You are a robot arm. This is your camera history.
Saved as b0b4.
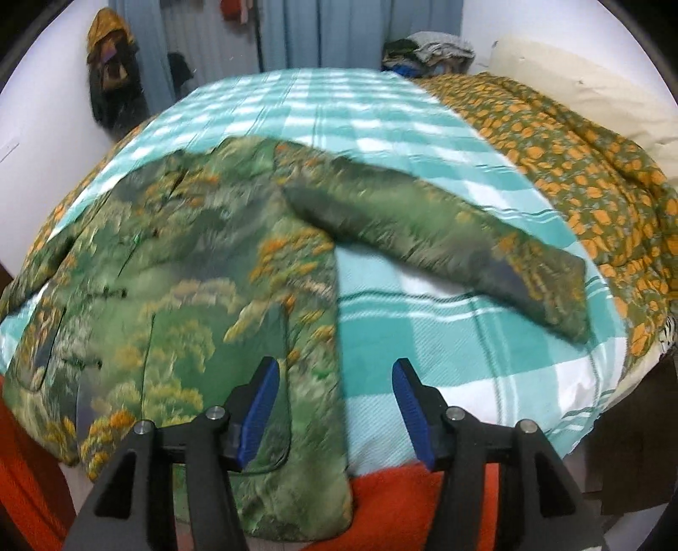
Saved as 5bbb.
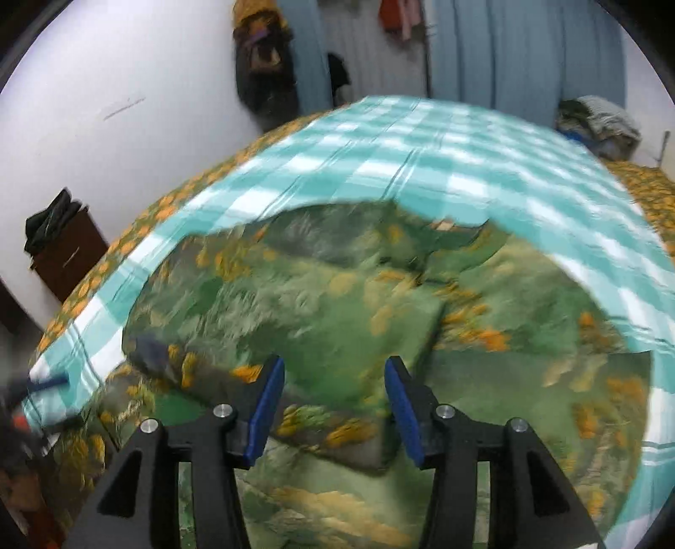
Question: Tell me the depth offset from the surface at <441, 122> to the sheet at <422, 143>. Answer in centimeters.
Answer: Something like -16.9 centimetres.

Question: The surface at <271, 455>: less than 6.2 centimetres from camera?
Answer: no

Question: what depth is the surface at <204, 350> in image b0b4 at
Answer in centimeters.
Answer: Approximately 19.8 centimetres.

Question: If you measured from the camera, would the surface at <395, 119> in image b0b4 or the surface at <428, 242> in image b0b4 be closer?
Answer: Should be the surface at <428, 242> in image b0b4.

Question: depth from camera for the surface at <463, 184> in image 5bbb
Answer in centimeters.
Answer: 41.0 centimetres, roughly.

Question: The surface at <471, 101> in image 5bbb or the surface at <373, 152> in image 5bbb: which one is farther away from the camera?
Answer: That would be the surface at <471, 101> in image 5bbb.

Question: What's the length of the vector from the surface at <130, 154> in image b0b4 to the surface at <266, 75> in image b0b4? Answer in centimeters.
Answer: approx 101.1 centimetres

